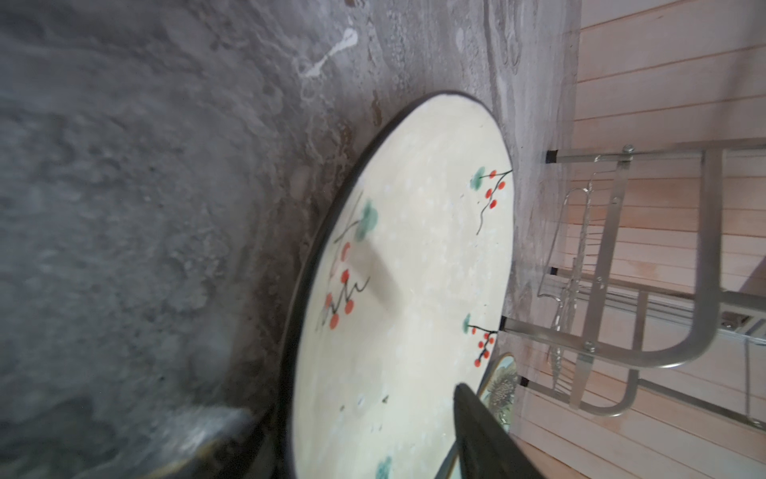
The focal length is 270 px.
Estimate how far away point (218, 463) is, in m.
0.077
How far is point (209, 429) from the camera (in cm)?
7.4
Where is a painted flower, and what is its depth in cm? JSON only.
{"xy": [368, 222], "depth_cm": 10.7}
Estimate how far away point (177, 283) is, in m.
0.063
